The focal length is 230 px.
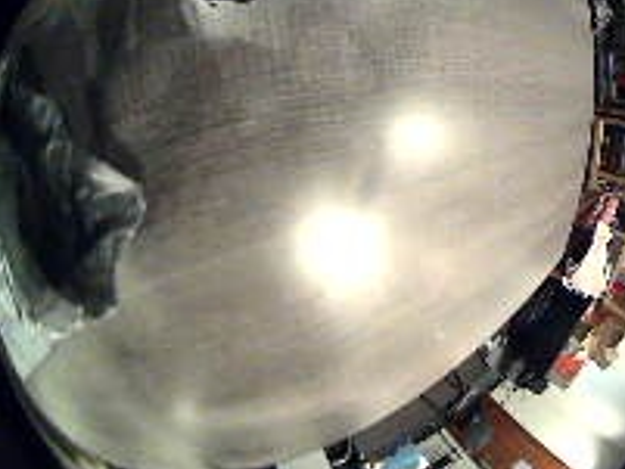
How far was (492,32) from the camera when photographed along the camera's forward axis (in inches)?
3.33

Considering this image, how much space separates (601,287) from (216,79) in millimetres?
1477

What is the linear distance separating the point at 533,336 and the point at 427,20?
9.700 feet

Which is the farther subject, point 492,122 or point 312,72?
point 492,122

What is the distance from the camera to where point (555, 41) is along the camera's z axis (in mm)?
85

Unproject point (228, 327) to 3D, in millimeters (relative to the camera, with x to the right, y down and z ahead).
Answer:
(-53, 56, 142)

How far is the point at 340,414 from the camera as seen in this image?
0.731 feet

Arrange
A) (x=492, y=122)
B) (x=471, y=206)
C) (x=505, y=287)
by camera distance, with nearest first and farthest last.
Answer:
(x=492, y=122) → (x=471, y=206) → (x=505, y=287)

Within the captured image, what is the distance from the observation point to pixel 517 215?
159 millimetres

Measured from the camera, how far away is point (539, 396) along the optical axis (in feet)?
5.80

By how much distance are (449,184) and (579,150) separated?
0.790ft

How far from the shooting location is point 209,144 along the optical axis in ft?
0.32

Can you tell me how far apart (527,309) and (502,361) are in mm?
1261

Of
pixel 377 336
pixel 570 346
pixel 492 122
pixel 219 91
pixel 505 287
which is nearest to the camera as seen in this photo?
pixel 219 91

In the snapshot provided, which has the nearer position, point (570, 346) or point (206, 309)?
point (206, 309)

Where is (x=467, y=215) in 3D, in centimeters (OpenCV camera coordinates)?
(11.2, -1.2, 14.4)

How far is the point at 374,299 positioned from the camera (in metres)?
0.16

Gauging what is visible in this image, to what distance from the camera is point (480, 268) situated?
175 millimetres

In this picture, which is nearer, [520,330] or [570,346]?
[570,346]

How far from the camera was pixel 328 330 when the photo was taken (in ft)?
0.52

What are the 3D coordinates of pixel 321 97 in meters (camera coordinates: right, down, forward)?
(0.001, -0.061, 0.097)

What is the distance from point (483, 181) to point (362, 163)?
99 millimetres

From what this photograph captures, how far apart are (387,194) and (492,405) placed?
14.128ft
